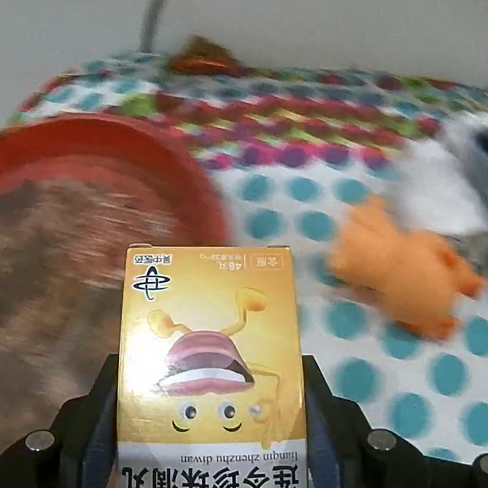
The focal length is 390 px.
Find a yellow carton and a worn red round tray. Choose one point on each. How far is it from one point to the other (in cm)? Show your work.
Yellow carton: at (211, 394), depth ~ 10.1 cm
Worn red round tray: at (129, 154), depth ~ 29.3 cm
Difference in the image plane ~ 13.5 cm
Depth difference = 29.3 - 10.1 = 19.2 cm
Distance = sqrt(difference in the image plane**2 + depth difference**2) = sqrt(13.5**2 + 19.2**2) = 23.5 cm
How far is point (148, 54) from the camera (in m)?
0.384
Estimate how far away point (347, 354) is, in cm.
19.6
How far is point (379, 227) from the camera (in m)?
0.184
